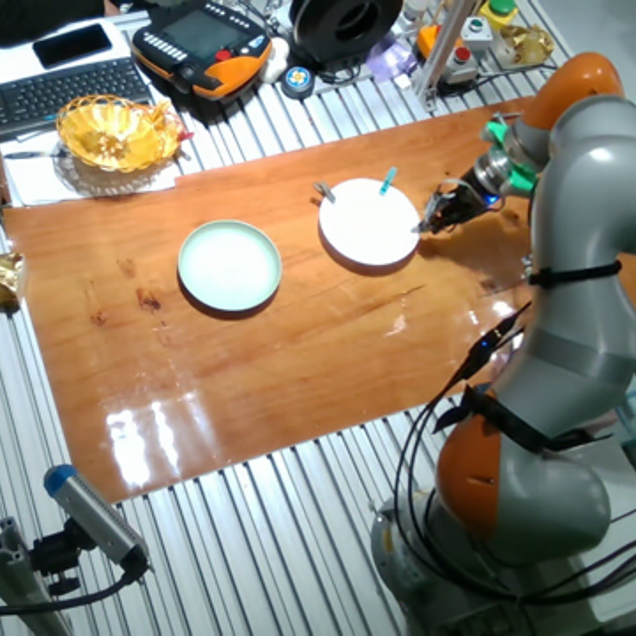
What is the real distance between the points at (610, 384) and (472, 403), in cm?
16.2
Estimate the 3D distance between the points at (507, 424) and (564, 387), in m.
0.078
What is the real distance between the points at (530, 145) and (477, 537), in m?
0.676
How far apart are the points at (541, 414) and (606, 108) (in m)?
0.433
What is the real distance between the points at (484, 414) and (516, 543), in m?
0.158
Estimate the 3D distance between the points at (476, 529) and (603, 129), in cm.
54.4
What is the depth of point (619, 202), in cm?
90.4
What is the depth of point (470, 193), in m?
1.446
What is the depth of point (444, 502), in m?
0.997
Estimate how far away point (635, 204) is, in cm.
90.0
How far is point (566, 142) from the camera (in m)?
1.089
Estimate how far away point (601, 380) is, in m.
0.938
